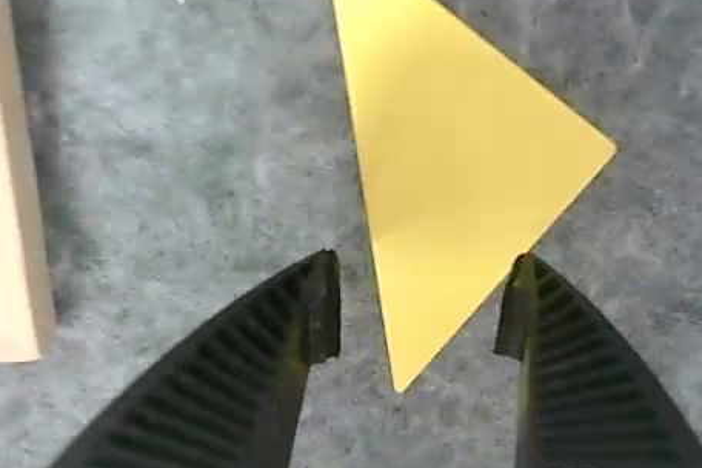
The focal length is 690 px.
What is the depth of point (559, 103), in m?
0.136
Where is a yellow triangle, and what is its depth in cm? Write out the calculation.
Pixel: (476, 157)
Edge pixels: (357, 155), (582, 120)
Apparent span = sqrt((582 - 357)^2 + (155 - 120)^2) = 228 px
Real span ≈ 4.5 cm
Distance = focal length * real span / apparent span = 690 * 4.5 / 228 = 13.6 cm
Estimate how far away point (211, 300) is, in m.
0.150
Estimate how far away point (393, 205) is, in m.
0.140
